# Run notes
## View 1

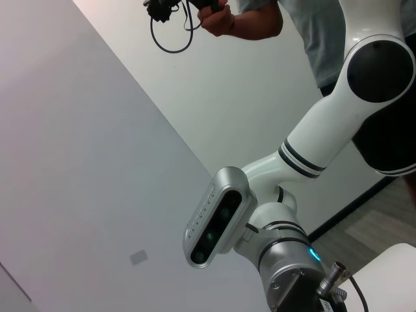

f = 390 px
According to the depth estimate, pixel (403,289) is 0.62 m from the camera.
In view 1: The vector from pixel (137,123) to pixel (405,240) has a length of 2.14 m.
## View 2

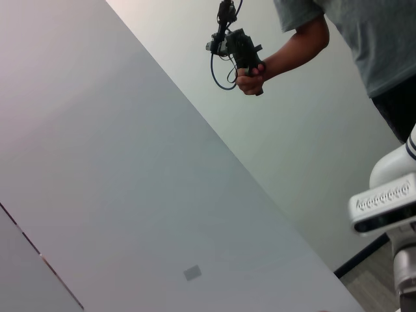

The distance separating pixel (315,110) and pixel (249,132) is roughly 0.41 m.
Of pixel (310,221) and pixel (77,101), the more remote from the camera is pixel (310,221).
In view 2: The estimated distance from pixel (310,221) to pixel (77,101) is 2.06 m.
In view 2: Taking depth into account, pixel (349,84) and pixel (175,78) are 1.04 m apart.
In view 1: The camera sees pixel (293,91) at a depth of 2.45 m.
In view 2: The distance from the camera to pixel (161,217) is 0.77 m.
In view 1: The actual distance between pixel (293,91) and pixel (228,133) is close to 0.47 m.
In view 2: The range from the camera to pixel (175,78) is 2.38 m.
